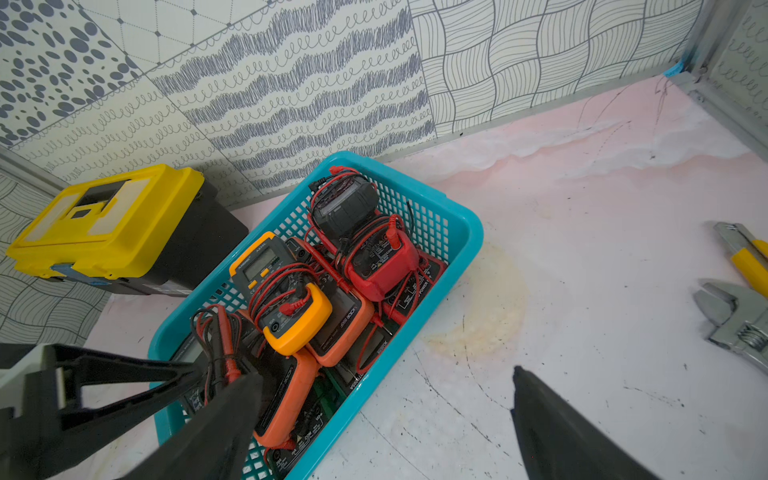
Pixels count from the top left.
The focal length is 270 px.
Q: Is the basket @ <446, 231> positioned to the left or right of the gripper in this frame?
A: From what I can see, right.
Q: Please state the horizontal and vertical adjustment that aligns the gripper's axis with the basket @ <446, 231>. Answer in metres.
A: Move 0.071 metres to the right and 0.042 metres down.
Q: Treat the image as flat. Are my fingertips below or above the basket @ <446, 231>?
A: The fingertips appear below the basket @ <446, 231> in the image.
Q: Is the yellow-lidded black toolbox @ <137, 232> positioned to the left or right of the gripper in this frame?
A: From what I can see, left.
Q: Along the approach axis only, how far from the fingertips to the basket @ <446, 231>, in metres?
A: The basket @ <446, 231> is 0.207 metres ahead.
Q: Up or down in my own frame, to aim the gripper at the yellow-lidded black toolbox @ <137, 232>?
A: It's down.
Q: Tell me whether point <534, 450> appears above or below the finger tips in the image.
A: In the image, point <534, 450> is below the finger tips.
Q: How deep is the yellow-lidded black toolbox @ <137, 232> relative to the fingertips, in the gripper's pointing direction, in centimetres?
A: Something like 26.4 centimetres.
